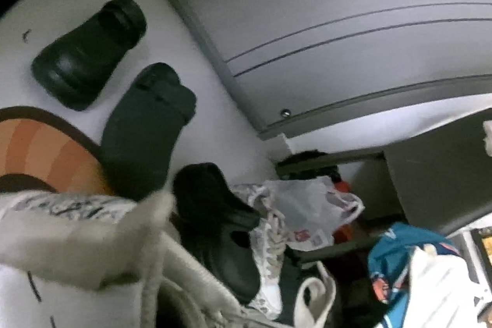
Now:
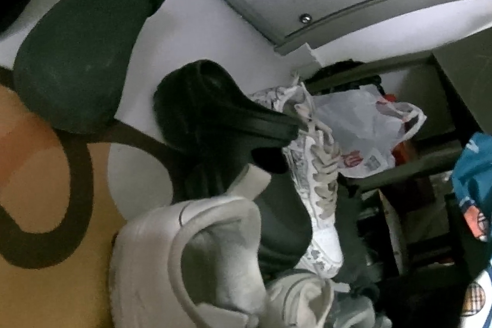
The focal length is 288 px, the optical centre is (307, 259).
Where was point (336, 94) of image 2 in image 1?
[297, 182]
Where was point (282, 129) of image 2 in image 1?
[249, 221]
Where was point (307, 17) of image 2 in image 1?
[287, 112]
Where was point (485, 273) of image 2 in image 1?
[380, 325]
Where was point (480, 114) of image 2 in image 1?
[409, 203]
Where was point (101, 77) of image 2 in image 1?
[157, 178]
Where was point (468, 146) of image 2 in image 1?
[386, 234]
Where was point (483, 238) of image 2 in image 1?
[384, 301]
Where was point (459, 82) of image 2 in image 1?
[398, 178]
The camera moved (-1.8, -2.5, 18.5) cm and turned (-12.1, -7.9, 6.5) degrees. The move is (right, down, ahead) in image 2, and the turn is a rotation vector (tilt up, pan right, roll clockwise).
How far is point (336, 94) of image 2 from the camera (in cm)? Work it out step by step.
Same point in image 1: (297, 182)
Lens distortion: too large to triangulate
Estimated depth ~ 55.9 cm
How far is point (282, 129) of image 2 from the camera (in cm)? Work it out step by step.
Same point in image 1: (249, 221)
Lens distortion: too large to triangulate
Estimated depth ~ 24.7 cm
